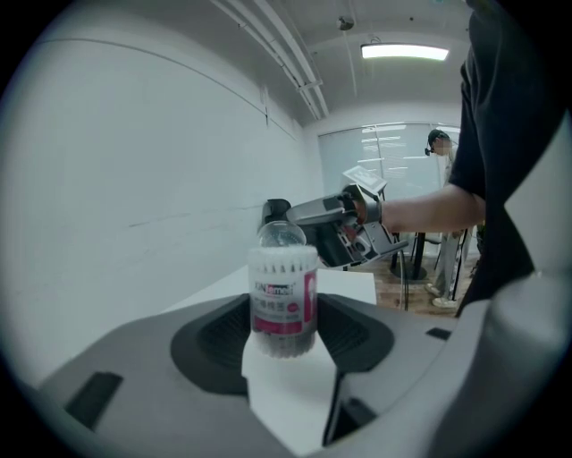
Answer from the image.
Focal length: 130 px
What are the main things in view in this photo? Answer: Gripper, clear container with pink label, white table, person's arm, another handheld device, person in background, ceiling light
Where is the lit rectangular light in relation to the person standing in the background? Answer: The light is on the ceiling, above the person in the background.
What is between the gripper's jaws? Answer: A clear plastic container with a pink and white label
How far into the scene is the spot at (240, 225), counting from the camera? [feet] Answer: 3.3
